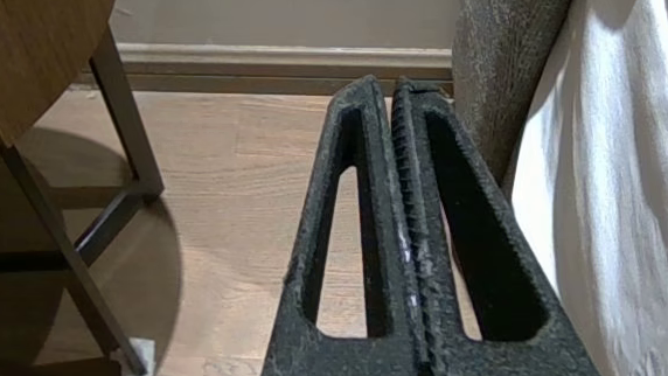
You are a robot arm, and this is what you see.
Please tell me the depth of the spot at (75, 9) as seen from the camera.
16.2 inches
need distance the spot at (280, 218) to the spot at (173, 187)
7.0 inches
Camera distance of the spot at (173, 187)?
43.9 inches
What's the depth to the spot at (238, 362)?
36.8 inches
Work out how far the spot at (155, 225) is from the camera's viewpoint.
42.0 inches
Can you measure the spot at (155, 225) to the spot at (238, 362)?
9.9 inches
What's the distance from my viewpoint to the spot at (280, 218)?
42.0 inches
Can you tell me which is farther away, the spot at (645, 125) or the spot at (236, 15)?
the spot at (236, 15)
